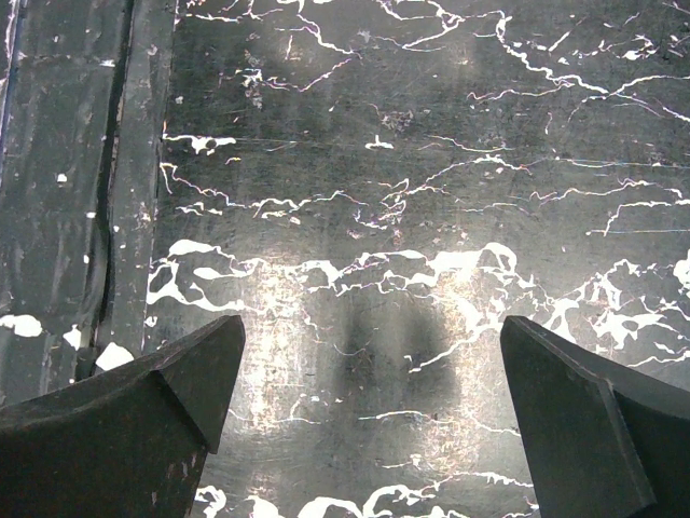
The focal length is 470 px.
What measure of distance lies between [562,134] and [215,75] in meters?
0.21

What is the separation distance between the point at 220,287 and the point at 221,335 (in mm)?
153

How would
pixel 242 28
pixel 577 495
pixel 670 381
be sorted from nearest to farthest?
pixel 577 495 < pixel 670 381 < pixel 242 28

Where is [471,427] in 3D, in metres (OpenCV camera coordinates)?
(0.072, 0.096, 0.260)

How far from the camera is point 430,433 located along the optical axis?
262 millimetres

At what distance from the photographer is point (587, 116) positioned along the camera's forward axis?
0.27 metres

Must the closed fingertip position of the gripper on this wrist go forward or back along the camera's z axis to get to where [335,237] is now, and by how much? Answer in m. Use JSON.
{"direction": "forward", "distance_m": 0.128}

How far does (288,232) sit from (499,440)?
17.1 centimetres

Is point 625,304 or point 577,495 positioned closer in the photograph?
point 577,495

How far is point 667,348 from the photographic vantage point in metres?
0.25

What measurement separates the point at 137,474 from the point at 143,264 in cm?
23.1

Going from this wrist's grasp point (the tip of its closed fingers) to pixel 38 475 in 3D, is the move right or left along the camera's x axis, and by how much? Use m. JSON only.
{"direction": "left", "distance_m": 0.049}

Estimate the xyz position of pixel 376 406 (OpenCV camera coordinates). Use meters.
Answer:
(0.018, 0.084, 0.266)

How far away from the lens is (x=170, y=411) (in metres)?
0.10

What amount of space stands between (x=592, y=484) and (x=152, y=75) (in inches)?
12.68

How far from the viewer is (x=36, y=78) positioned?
0.30 meters

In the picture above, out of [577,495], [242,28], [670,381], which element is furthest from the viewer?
[242,28]

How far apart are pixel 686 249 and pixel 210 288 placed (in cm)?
28.0

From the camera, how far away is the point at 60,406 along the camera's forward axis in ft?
0.26

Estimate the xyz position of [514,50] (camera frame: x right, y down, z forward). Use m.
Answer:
(0.104, -0.128, 0.279)

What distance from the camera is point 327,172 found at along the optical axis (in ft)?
0.92

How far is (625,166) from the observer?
26.6cm

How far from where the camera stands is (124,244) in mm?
304

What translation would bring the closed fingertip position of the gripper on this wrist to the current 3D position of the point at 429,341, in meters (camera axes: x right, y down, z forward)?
(0.040, 0.027, 0.118)

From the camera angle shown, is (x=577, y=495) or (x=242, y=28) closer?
(x=577, y=495)

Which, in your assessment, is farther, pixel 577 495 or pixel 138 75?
pixel 138 75

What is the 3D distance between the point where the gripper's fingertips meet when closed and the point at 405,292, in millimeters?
125
